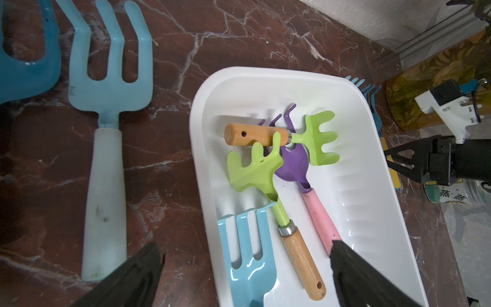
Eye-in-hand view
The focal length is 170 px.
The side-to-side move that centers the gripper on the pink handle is 11.0 centimeters to the right.
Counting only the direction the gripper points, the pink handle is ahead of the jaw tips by 9.5 centimeters.
